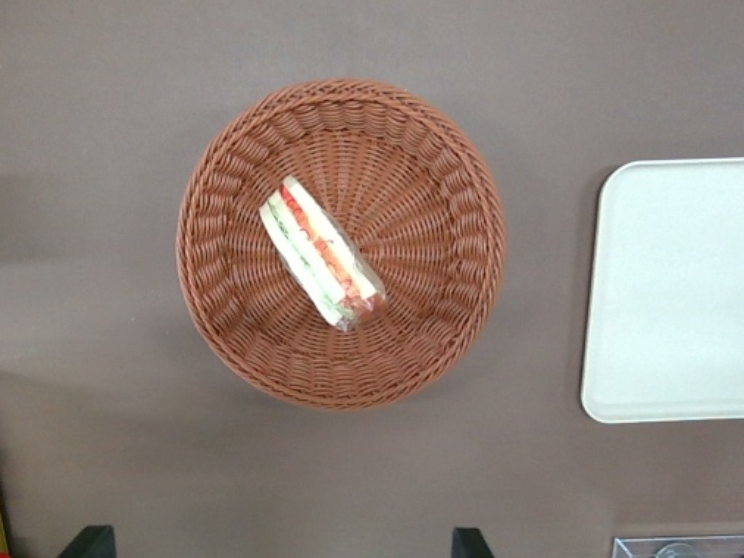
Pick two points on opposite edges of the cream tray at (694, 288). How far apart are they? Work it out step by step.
Physical size ≈ 26.6 cm
Edge pixels: (688, 160), (688, 419)
Size in the image = 419 - 160 = 259 px
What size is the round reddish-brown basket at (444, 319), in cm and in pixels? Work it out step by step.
Physical size ≈ 28.9 cm
Edge pixels: (175, 244), (505, 244)
Size in the image = 505 - 175 = 330 px
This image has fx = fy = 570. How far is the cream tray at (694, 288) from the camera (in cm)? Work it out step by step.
Distance from the camera = focal length * physical size / size in the image = 570 * 26.6 / 259 = 58.5 cm
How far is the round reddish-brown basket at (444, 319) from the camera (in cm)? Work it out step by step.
Distance from the camera = focal length * physical size / size in the image = 570 * 28.9 / 330 = 49.9 cm
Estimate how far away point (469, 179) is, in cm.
49.1
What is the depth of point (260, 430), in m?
0.612
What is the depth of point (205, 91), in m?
0.519
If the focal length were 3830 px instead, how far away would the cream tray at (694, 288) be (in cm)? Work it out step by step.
Distance from the camera = focal length * physical size / size in the image = 3830 * 26.6 / 259 = 393.4 cm
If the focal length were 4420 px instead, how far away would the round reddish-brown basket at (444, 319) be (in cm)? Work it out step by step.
Distance from the camera = focal length * physical size / size in the image = 4420 * 28.9 / 330 = 387.1 cm
